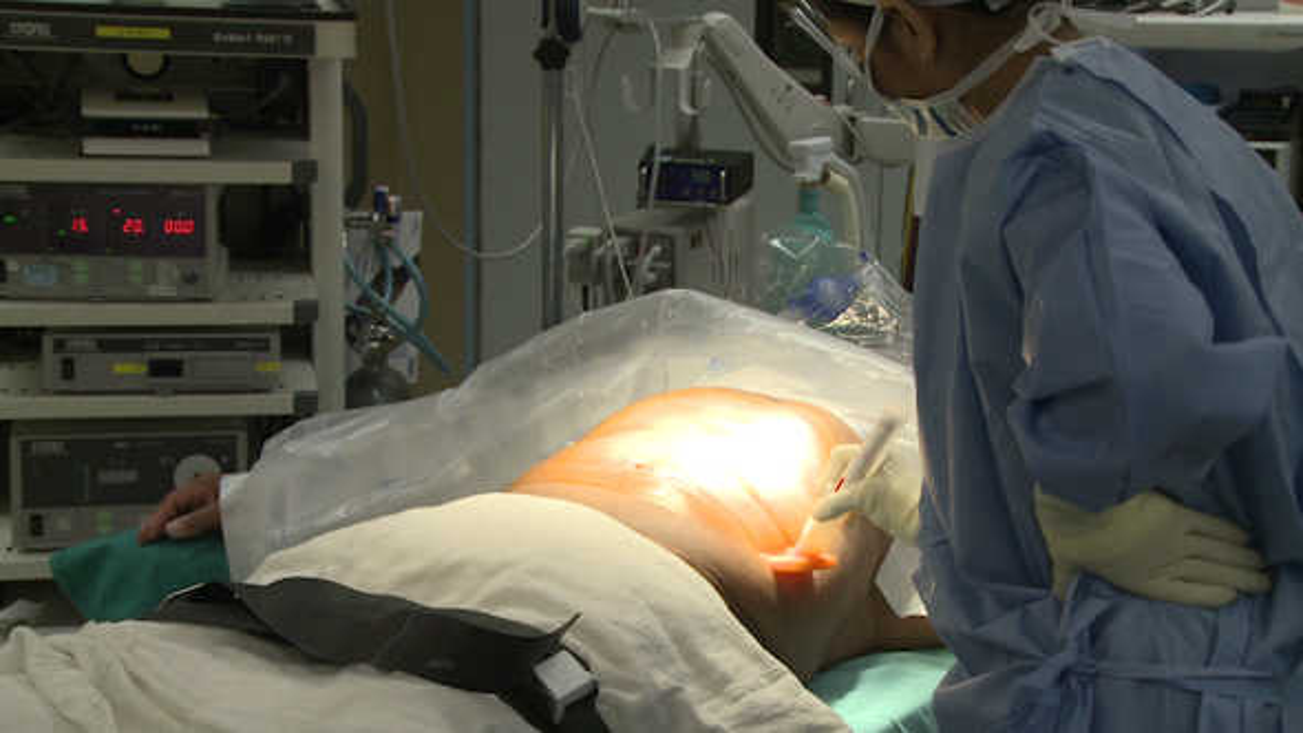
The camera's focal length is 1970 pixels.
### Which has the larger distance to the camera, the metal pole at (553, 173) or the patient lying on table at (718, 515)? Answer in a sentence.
Comparing the metal pole at (553, 173) with the patient lying on table at (718, 515), the object at greater depth is the metal pole.

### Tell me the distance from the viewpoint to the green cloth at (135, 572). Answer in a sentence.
The photo places the green cloth at (135, 572) at a depth of 2.28 meters.

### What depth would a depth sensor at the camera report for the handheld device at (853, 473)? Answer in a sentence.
The distance between the lens and the handheld device at (853, 473) is 2.13 meters.

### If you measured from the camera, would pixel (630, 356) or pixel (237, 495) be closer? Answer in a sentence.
Between pixel (630, 356) and pixel (237, 495), the lens is nearest to pixel (237, 495).

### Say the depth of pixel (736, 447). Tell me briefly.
The camera sees pixel (736, 447) at a depth of 2.29 meters.

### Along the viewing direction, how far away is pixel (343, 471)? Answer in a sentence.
The distance from the camera to pixel (343, 471) comes out to 2.47 meters.

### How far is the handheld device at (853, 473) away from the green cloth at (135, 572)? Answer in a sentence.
Measured in 3D, the distance from the handheld device at (853, 473) to the green cloth at (135, 572) is 0.84 meters.

